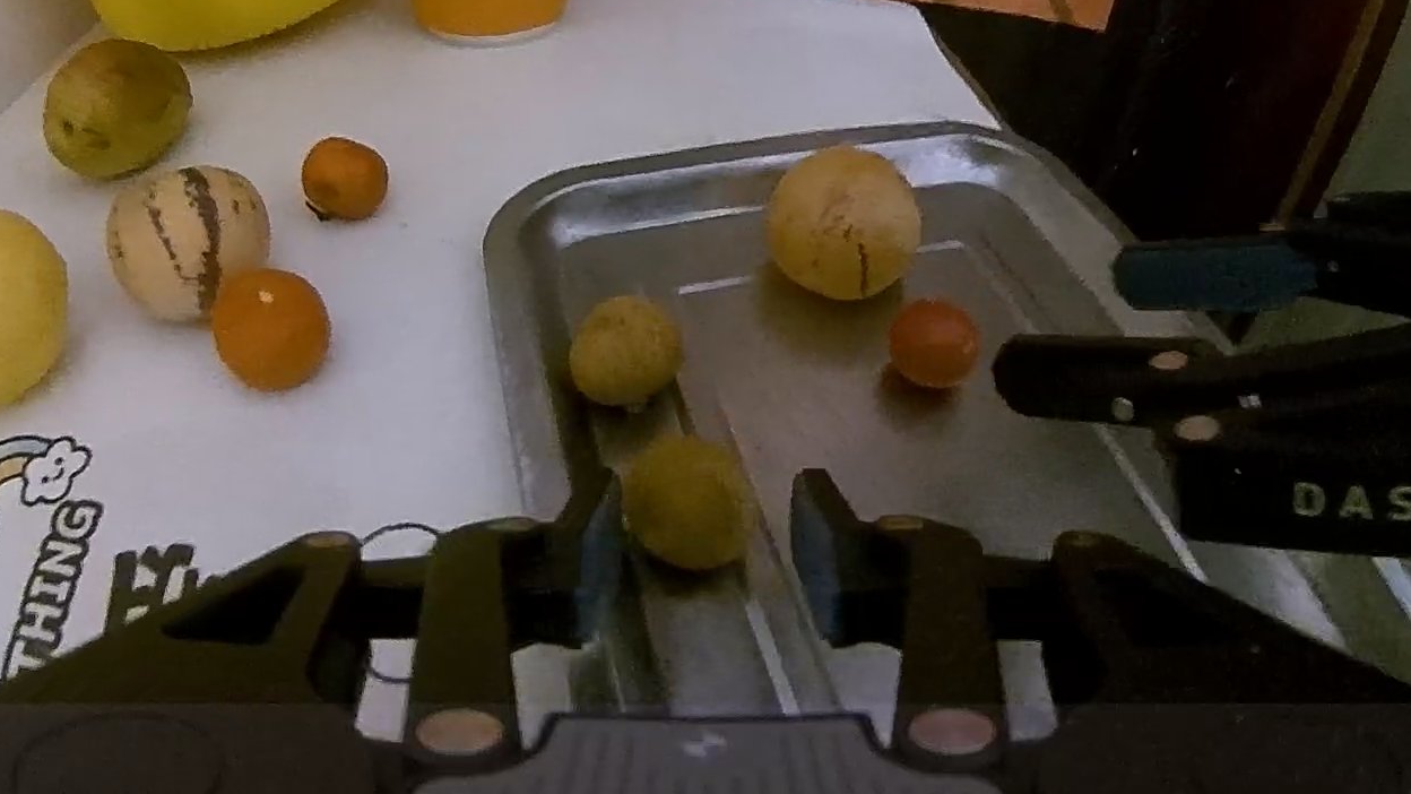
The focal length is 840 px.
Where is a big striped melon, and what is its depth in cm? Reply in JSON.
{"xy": [843, 223], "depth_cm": 23.2}
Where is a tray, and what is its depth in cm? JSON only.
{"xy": [519, 313], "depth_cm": 22.4}
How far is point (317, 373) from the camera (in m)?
0.21
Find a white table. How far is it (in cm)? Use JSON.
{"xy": [700, 67], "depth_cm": 37.7}
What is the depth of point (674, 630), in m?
0.17
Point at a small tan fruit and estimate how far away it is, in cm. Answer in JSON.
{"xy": [687, 500], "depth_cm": 16.9}
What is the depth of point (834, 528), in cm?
11.3
